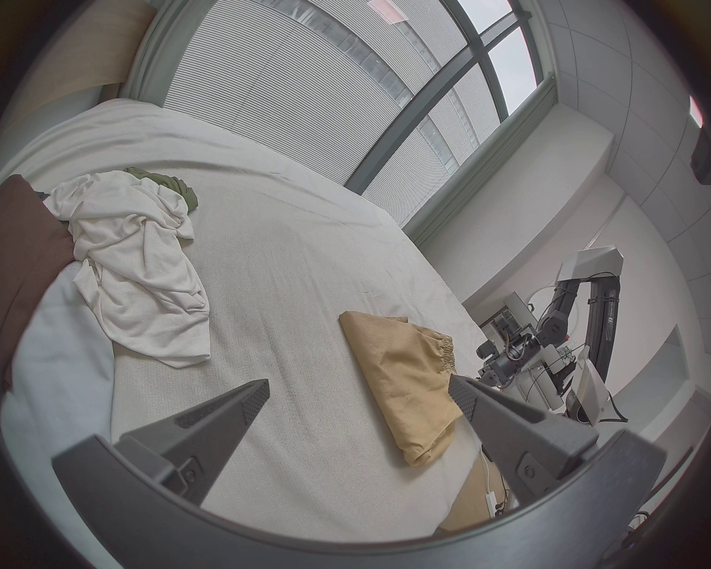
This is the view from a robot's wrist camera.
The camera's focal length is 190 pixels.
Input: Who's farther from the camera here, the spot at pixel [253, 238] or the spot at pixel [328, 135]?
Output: The spot at pixel [328, 135].
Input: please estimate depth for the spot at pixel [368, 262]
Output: Roughly 22.5 inches.
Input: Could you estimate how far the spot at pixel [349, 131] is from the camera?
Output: Roughly 42.2 inches.
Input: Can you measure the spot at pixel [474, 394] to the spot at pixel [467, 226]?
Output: Roughly 84.7 inches.
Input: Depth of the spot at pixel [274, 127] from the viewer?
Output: Roughly 34.0 inches.
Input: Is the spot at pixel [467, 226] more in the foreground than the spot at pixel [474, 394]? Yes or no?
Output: No.
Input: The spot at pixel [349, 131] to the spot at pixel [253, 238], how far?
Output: Roughly 47.7 inches.
